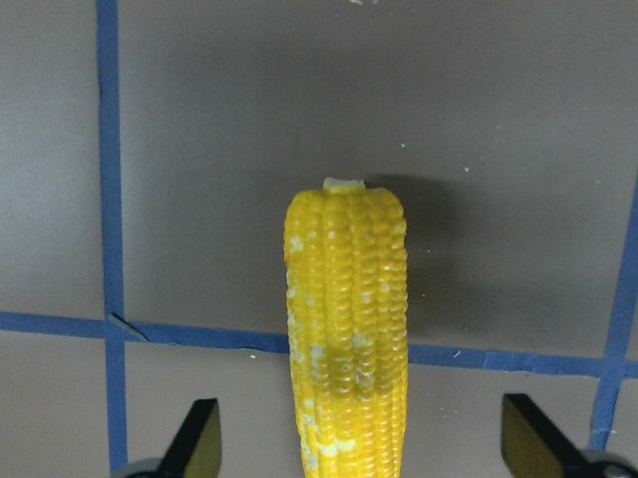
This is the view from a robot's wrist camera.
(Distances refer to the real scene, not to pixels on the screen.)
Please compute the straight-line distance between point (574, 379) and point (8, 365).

~27.9 centimeters

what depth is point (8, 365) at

~23.5 centimeters

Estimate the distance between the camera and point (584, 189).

~20.0 centimeters

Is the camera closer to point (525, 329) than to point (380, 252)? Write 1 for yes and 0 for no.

0

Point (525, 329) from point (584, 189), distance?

~6.7 centimeters

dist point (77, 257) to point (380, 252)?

~14.9 centimeters

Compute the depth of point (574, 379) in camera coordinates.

~21.7 centimeters

